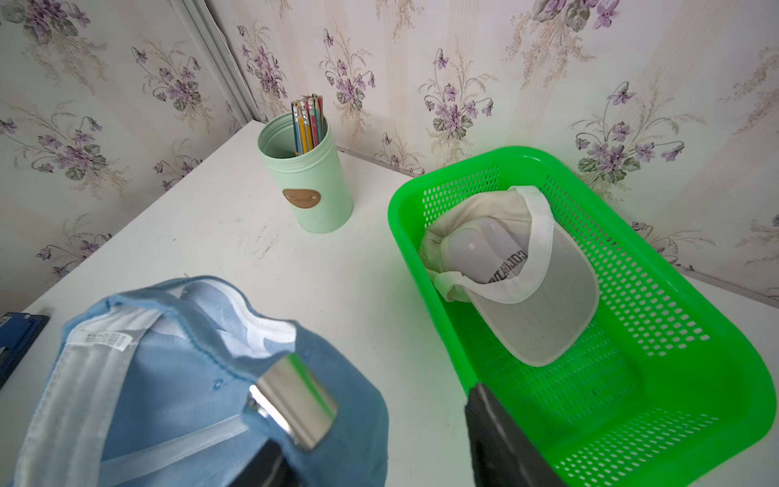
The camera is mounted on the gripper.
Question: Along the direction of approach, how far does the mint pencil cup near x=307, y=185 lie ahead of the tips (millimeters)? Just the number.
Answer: 323

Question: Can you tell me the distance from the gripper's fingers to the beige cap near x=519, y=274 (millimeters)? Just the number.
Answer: 332

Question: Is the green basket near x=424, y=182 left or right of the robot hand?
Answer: right

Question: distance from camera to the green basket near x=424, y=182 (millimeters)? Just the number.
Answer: 401

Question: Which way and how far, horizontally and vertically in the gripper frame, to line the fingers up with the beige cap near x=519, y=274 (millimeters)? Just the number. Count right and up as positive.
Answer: (173, -119)

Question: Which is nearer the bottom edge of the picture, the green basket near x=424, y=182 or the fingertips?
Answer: the fingertips

